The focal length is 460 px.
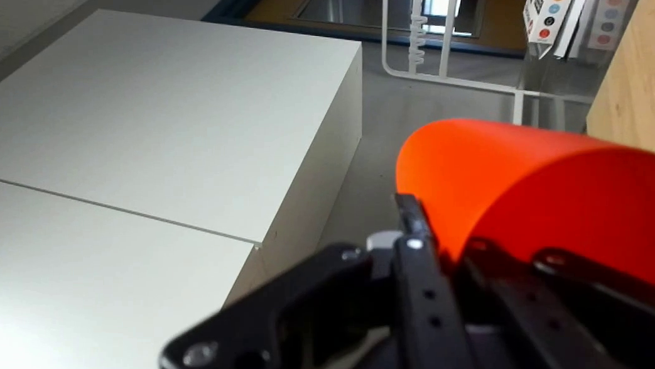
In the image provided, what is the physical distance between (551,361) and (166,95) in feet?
3.156

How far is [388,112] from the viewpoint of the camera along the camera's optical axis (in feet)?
4.778

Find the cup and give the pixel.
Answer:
(487, 162)

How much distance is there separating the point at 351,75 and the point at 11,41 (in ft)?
3.284

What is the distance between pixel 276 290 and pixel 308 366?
0.064ft

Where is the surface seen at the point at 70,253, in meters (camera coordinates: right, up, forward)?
(-0.373, -0.100, 0.669)

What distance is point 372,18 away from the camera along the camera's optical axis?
239.6cm

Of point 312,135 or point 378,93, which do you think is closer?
point 312,135

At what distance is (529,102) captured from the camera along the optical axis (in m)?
1.392

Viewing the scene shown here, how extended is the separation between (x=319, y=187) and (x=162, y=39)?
0.521 meters

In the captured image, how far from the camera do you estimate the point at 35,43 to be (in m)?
1.367

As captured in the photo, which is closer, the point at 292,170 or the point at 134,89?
the point at 292,170

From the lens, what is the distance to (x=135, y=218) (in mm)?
716

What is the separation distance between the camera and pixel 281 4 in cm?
240.7

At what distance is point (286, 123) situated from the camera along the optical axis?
2.901 ft

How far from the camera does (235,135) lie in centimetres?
85.8

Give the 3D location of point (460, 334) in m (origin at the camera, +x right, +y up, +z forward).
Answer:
(0.024, -0.027, 0.083)

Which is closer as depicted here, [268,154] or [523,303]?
[523,303]
